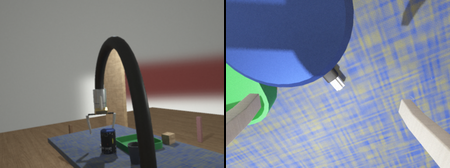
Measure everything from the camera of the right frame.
(1) What is the distance between the camera and the plug? I need it in mm. Digits only.
Solution: 198
(2) Where does the plug sit laterally compared with the fingertips? I need it in mm. Digits only. Use signs: + is left.
Solution: -2
